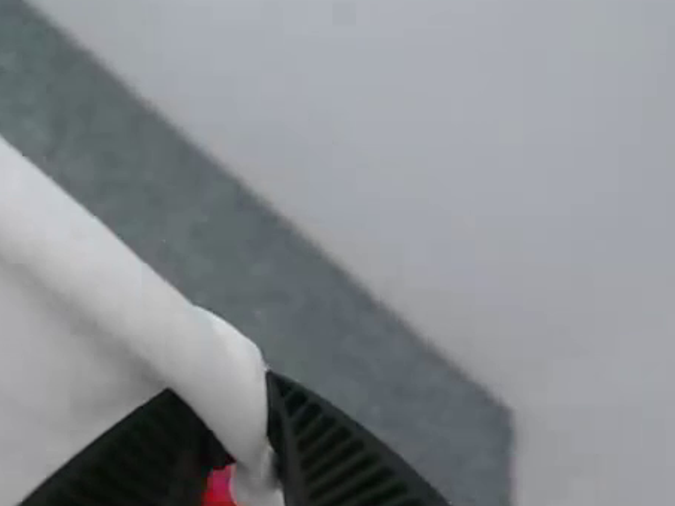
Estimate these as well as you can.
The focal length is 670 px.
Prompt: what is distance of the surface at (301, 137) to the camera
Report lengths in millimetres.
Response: About 578 mm.

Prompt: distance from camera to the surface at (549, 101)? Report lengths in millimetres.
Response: About 506 mm.

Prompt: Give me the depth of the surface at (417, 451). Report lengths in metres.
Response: About 0.621 m.

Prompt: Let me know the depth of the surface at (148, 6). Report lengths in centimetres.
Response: About 52.9 cm.

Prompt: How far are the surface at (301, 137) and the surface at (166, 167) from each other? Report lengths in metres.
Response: About 0.119 m.

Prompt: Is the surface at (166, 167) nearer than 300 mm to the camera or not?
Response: No.

